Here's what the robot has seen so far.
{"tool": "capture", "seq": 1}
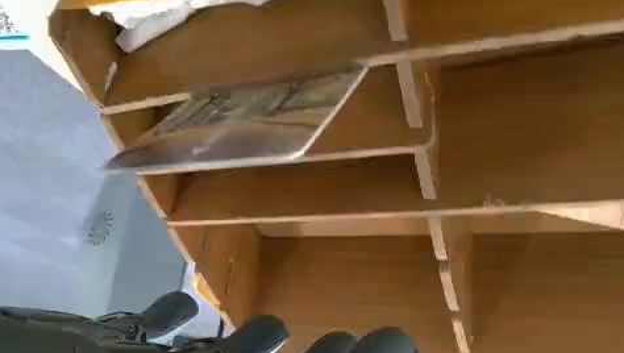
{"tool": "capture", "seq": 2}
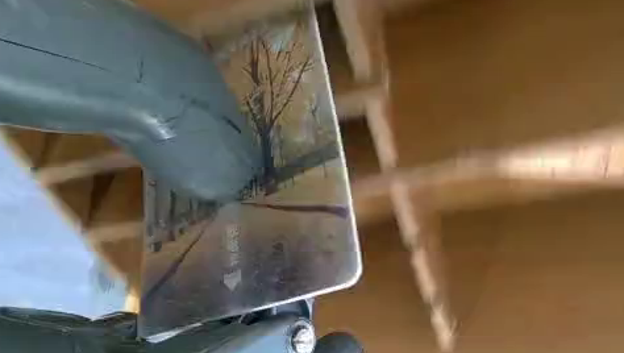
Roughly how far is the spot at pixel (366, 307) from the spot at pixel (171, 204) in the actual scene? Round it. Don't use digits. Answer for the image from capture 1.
ten centimetres
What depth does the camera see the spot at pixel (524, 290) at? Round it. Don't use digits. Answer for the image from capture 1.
twenty-three centimetres
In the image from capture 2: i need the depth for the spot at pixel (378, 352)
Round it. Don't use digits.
twenty centimetres
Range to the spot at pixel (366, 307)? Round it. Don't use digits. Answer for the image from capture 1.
twenty-five centimetres
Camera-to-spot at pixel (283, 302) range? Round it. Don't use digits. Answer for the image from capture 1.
twenty-six centimetres
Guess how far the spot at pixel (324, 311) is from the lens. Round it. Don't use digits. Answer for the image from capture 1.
twenty-five centimetres
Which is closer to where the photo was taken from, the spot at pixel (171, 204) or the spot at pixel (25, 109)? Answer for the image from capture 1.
the spot at pixel (171, 204)
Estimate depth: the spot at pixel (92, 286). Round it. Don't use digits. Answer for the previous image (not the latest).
one hundred twenty-nine centimetres
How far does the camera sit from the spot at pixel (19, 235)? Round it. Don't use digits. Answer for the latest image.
two hundred forty-eight centimetres
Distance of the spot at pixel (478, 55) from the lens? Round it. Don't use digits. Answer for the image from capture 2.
fifteen centimetres
